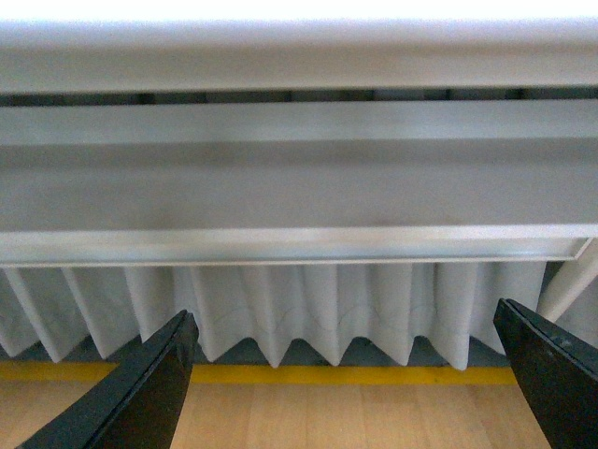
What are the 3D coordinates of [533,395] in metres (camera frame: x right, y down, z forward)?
(0.055, 0.039, 0.087)

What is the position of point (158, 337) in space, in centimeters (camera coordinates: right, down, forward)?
(-3.2, 2.5, 8.5)

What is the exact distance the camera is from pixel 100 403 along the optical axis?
0.067 m

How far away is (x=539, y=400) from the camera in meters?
0.082

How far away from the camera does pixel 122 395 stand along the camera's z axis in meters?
0.069

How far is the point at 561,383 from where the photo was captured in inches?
3.02

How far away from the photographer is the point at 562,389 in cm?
7.7

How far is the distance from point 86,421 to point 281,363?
81.1 centimetres

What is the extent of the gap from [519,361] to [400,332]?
71.1 centimetres

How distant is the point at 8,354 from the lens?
820 mm

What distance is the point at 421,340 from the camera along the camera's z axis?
0.871 metres

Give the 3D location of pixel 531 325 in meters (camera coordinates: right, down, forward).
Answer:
(0.053, 0.022, 0.084)

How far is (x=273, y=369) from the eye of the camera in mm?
819

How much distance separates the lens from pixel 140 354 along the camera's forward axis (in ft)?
0.261
